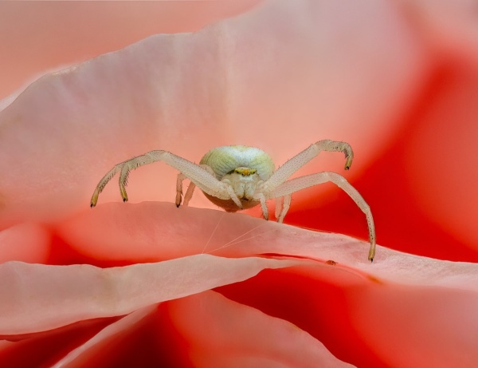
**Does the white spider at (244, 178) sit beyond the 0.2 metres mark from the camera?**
Nope.

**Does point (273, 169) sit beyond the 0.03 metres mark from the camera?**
Yep.

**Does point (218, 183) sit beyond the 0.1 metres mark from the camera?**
Nope.

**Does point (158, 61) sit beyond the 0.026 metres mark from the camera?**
Yep.

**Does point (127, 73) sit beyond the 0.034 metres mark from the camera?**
Yep.

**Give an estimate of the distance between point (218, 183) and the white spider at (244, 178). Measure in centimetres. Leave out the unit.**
0.3

